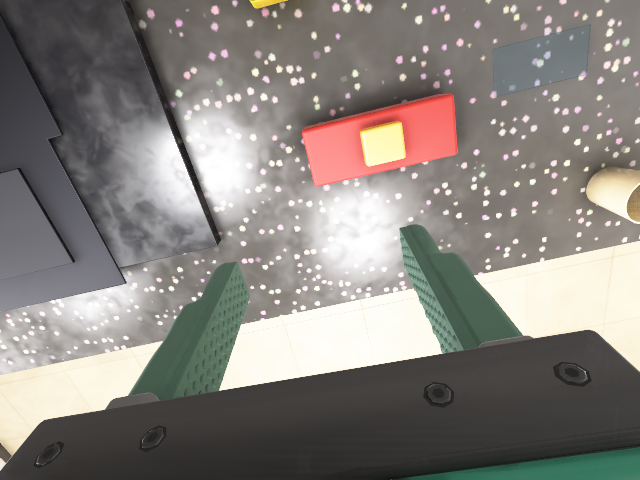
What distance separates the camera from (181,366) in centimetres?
9.6

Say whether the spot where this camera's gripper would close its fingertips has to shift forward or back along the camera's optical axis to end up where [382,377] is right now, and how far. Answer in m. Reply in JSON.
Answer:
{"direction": "back", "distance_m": 0.092}

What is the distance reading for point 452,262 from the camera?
0.361ft

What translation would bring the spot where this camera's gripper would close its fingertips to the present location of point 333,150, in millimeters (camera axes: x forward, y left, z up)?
(272, -17, 124)

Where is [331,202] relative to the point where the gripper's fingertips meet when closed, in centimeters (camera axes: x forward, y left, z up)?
(34.7, -1.7, 6.6)

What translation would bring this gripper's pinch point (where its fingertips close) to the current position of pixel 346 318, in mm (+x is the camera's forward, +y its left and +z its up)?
(1524, -132, -382)

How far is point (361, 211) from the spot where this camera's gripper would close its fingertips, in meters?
0.36

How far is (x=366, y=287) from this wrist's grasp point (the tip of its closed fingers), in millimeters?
419

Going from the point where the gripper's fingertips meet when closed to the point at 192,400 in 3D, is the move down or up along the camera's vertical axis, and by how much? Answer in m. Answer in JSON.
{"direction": "down", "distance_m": 0.021}

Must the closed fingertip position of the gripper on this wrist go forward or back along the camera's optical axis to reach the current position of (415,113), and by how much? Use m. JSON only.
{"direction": "forward", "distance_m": 0.257}

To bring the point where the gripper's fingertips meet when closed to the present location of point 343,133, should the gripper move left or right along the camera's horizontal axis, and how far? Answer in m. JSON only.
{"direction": "right", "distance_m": 0.029}

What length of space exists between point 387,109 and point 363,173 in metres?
0.08

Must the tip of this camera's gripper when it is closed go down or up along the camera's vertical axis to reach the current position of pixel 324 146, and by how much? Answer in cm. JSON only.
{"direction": "up", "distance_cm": 12.8}

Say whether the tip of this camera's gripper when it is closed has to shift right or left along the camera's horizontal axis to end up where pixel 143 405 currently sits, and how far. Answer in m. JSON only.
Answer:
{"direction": "left", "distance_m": 0.036}

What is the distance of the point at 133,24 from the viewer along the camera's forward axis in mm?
391

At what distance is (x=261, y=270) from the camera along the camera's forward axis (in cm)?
54.1

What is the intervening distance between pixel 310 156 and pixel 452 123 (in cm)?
18.1

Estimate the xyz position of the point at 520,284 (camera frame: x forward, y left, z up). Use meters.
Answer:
(1.621, -0.970, -0.215)

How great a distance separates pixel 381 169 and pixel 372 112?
2.79 inches

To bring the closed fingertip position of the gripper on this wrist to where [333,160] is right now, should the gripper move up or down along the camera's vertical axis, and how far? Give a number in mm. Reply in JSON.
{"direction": "up", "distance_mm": 112}
